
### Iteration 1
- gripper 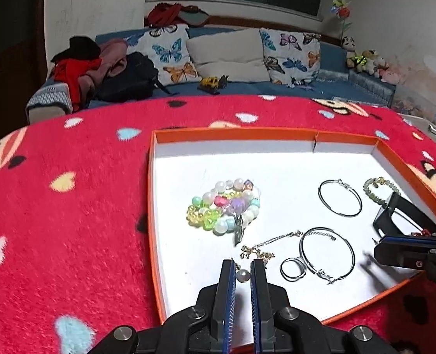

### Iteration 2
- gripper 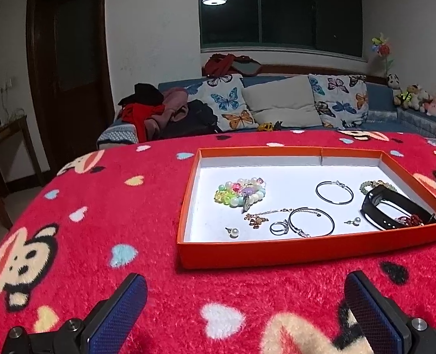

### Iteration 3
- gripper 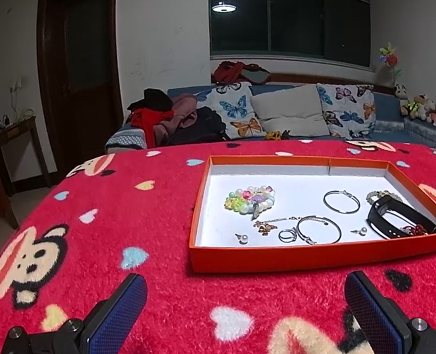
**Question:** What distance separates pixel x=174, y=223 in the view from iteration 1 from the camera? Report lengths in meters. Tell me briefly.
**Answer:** I'd estimate 0.175 metres.

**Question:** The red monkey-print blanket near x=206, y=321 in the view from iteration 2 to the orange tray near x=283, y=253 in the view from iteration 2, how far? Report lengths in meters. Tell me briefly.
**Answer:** approx 0.079 metres

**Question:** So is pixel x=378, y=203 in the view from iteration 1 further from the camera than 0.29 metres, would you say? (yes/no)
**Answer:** No

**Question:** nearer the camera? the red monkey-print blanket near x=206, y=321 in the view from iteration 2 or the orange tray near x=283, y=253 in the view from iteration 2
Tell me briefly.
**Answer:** The red monkey-print blanket is closer to the camera.

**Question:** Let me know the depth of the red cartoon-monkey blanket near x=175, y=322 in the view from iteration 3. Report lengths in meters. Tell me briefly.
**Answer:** About 0.150 metres.

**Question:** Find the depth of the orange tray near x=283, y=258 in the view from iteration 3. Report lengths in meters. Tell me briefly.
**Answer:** It's roughly 0.176 metres from the lens.

